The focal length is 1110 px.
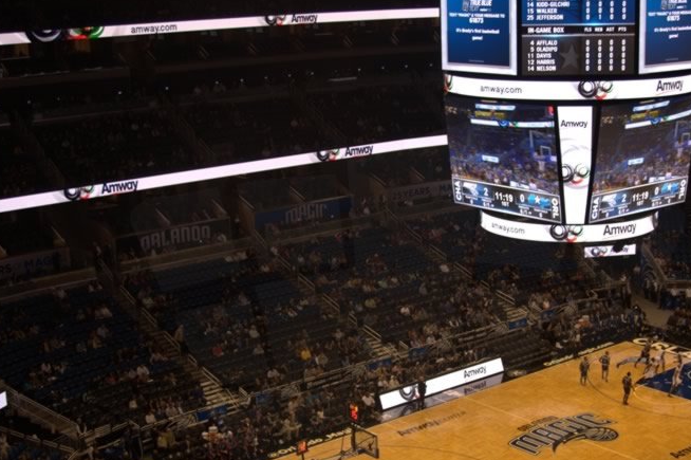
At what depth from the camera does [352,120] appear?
43.9 m

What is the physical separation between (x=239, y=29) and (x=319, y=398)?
55.1ft

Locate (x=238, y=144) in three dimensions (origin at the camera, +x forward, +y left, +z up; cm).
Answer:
(4003, 377, 301)

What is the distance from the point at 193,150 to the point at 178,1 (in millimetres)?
5541

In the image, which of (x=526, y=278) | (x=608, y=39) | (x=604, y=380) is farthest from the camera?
(x=526, y=278)

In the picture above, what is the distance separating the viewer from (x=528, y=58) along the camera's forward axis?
996 inches

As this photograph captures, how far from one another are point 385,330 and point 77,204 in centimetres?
1091

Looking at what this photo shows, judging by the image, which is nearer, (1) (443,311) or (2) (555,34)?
(2) (555,34)

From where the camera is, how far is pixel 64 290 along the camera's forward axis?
3420cm

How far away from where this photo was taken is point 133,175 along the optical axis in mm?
35268

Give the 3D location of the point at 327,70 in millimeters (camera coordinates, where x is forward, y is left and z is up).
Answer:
(45405, 716, 6382)

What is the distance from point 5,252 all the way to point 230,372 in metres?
8.20

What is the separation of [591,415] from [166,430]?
11669mm

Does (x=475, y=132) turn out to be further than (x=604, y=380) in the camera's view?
No

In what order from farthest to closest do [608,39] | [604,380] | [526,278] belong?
[526,278]
[604,380]
[608,39]

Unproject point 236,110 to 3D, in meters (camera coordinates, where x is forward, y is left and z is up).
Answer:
(42.14, 4.04, 4.41)

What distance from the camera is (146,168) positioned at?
118ft

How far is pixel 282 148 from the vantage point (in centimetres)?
3961

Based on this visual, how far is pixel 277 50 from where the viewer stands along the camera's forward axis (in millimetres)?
44458

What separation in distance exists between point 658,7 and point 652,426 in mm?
11269

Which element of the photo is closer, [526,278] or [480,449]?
[480,449]

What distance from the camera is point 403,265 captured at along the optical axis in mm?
39417

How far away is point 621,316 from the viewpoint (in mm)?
37539
